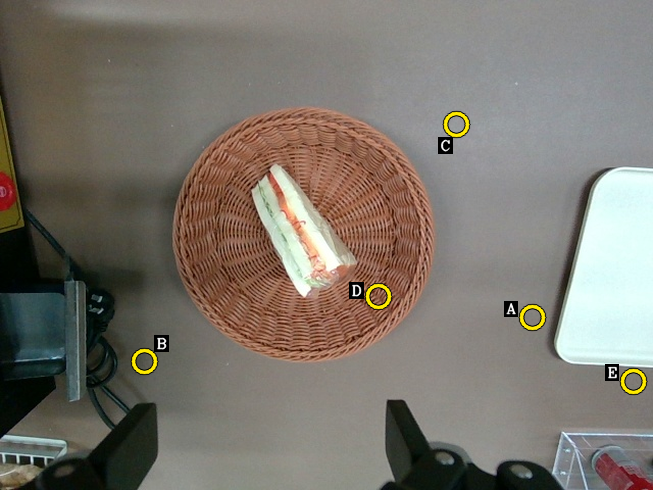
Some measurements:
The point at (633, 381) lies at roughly 22.1 in from the camera.
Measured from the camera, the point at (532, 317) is 21.0 in away.
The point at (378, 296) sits 19.5 in from the camera.
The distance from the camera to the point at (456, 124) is 18.3 in.
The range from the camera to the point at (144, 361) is 21.5 in.
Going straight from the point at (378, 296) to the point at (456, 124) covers 8.9 in.
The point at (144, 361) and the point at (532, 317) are 21.0 in apart.
